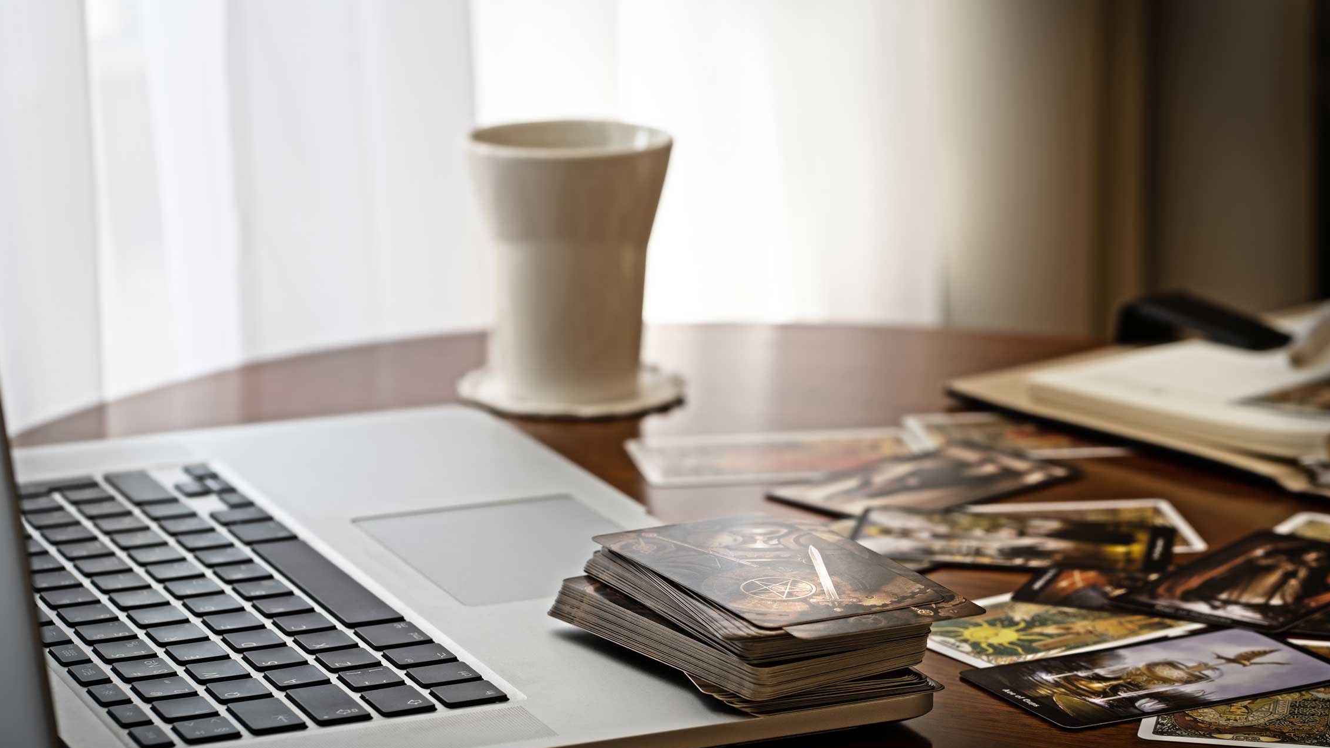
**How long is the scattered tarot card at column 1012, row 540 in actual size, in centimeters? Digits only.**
11.2

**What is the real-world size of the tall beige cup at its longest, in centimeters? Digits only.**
12.5

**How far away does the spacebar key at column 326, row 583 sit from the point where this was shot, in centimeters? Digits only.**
72.2

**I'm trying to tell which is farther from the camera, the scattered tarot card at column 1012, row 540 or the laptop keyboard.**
scattered tarot card

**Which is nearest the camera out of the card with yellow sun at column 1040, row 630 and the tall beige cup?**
card with yellow sun

